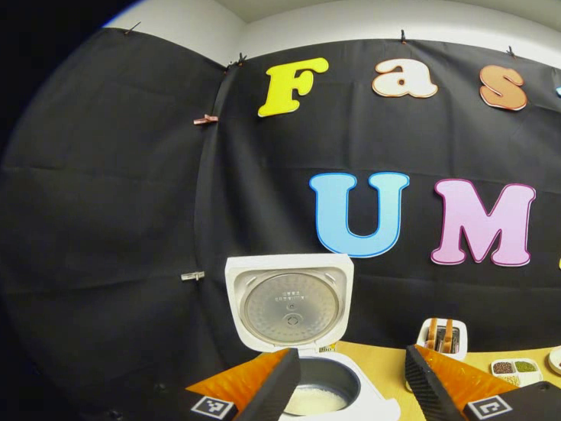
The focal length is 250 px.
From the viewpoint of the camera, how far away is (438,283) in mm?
624

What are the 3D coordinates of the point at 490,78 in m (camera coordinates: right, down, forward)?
(0.695, -0.613, 0.525)

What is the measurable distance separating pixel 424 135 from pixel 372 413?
2.813 ft

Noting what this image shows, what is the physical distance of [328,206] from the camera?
0.815m

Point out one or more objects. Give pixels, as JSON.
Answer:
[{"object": "rice cooker", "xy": [326, 409]}]

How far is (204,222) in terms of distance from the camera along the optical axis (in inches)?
40.37

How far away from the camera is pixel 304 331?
0.468m

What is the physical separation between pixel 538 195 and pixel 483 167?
0.230m

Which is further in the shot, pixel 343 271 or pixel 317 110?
pixel 317 110

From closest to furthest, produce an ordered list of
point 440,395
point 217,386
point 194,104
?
point 440,395 → point 217,386 → point 194,104

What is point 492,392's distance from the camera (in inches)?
1.65

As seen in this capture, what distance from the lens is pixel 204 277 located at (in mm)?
1006

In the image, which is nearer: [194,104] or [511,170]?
[511,170]

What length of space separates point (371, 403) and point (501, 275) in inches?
24.87

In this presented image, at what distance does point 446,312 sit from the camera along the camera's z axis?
595mm

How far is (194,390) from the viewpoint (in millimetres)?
80

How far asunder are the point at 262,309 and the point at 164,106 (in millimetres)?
959

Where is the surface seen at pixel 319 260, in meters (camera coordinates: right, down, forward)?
(0.069, 0.104, 0.431)
